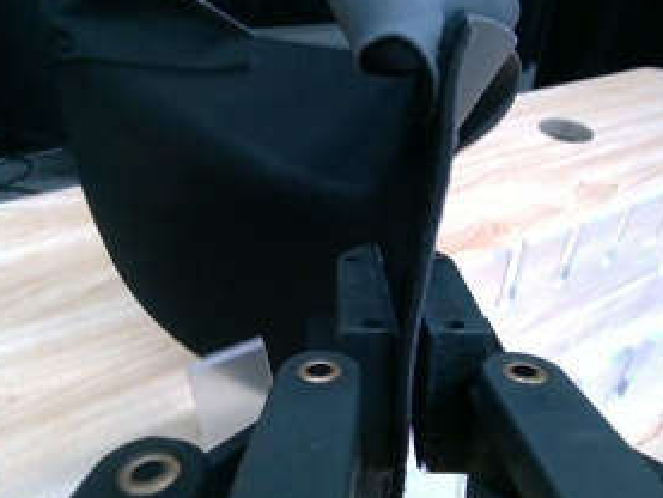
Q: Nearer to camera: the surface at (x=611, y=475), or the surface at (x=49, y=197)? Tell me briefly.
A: Going with the surface at (x=611, y=475).
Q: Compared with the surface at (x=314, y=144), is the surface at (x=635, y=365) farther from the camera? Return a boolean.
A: True
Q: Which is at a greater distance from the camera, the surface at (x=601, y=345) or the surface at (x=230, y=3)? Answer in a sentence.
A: The surface at (x=230, y=3) is more distant.
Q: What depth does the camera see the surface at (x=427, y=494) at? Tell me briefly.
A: Maybe 20.3 cm.
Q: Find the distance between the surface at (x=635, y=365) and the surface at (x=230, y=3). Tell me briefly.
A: About 179.7 cm, straight-line.
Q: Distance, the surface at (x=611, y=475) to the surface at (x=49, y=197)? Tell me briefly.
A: 39.1 cm
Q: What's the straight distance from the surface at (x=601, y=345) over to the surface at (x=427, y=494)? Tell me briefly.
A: Straight line: 13.4 cm.
